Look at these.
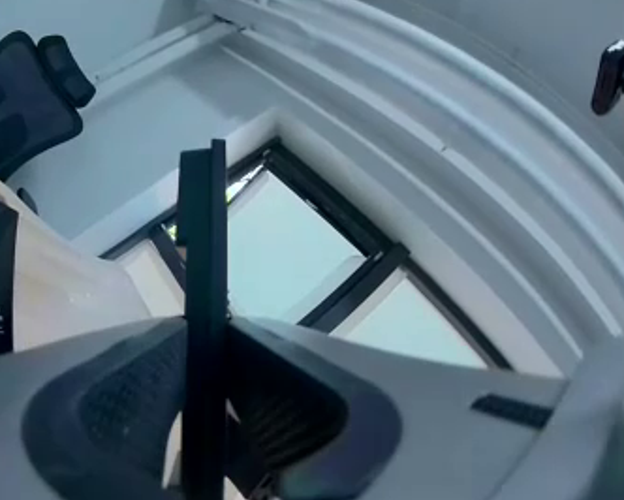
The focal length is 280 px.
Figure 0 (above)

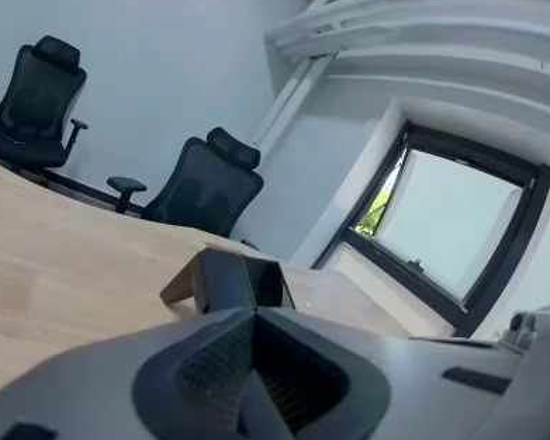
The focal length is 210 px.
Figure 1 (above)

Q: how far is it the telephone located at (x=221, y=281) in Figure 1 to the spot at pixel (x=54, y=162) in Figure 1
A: They're about 1.17 m apart.
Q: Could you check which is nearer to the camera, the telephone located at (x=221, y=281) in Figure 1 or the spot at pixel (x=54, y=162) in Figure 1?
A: That would be the telephone located at (x=221, y=281) in Figure 1.
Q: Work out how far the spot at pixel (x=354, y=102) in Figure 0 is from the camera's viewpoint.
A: About 1.31 m.
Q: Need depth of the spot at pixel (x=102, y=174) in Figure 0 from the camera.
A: It's 1.06 m away.
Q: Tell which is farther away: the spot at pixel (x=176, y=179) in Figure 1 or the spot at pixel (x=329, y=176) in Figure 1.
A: The spot at pixel (x=329, y=176) in Figure 1, it's more distant.
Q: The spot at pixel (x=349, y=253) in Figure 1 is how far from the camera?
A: I'd estimate 1.35 m.
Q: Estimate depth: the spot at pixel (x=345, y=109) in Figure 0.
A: Approximately 1.38 m.
